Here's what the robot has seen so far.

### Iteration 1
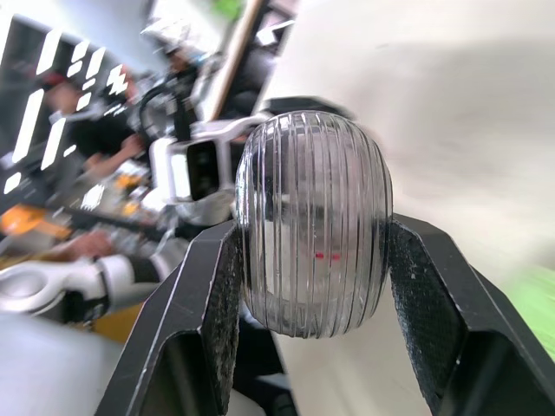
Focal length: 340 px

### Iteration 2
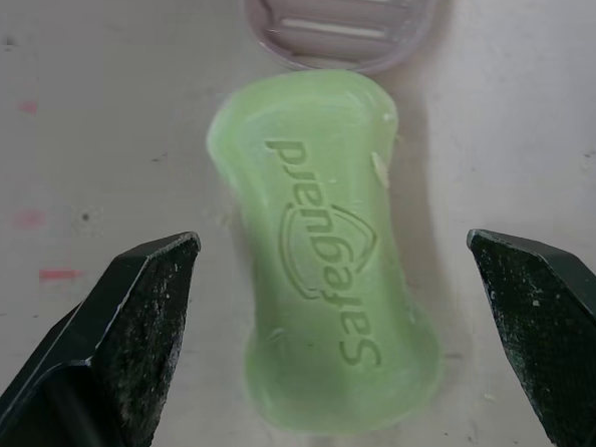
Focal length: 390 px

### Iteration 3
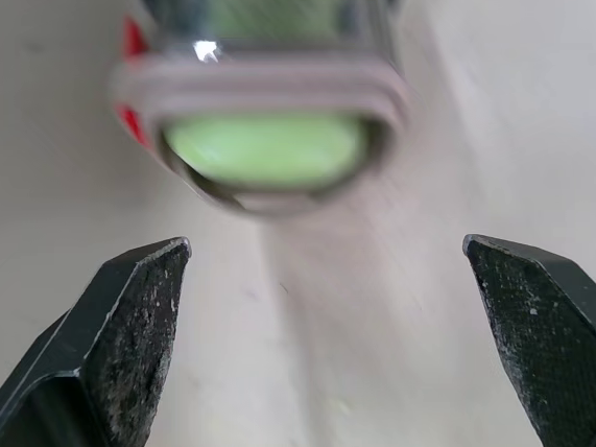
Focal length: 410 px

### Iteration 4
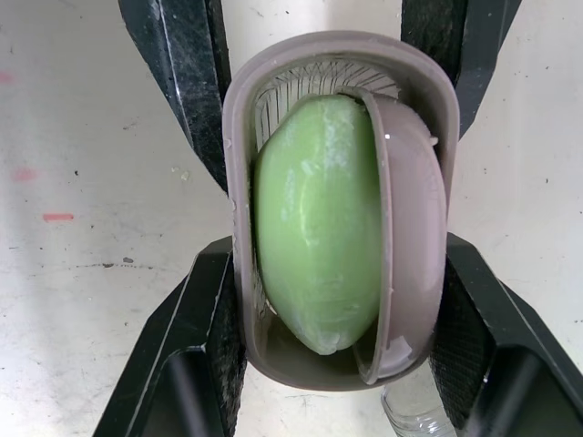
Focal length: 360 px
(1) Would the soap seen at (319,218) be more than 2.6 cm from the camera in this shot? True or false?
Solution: True.
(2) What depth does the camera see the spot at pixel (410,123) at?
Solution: 5.9 cm.
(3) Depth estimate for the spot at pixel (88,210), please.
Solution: 14.3 cm.
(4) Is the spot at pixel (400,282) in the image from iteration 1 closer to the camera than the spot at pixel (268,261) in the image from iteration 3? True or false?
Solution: True.
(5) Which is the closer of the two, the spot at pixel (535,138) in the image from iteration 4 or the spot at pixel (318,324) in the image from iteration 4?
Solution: The spot at pixel (318,324) in the image from iteration 4.
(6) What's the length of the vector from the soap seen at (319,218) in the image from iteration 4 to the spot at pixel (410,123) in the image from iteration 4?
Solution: 2.2 cm.
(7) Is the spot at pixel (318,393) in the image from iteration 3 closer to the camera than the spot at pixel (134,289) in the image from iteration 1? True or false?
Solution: True.
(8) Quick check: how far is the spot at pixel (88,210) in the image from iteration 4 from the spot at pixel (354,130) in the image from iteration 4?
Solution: 12.6 cm.
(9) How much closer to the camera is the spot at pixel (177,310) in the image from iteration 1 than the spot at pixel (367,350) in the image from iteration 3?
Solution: 8.0 cm.
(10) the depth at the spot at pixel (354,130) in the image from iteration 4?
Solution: 5.8 cm.
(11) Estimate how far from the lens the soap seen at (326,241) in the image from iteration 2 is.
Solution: 9.8 cm.
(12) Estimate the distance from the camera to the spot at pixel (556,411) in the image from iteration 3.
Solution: 7.0 cm.
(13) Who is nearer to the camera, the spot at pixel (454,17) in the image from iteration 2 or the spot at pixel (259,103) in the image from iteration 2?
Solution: The spot at pixel (259,103) in the image from iteration 2.
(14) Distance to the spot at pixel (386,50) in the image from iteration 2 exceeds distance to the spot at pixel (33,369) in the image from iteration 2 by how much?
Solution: 7.5 cm.
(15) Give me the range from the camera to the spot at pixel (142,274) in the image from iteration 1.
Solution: 40.9 cm.
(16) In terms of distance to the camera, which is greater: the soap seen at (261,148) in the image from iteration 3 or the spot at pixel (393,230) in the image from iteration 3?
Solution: The spot at pixel (393,230) in the image from iteration 3.
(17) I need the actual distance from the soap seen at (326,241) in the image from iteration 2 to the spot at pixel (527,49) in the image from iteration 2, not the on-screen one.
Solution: 10.2 cm.
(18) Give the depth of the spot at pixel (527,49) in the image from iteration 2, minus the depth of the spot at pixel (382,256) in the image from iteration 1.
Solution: 4.1 cm.
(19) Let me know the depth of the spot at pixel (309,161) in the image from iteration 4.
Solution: 5.8 cm.
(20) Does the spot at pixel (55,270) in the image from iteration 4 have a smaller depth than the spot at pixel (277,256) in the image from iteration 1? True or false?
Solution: False.
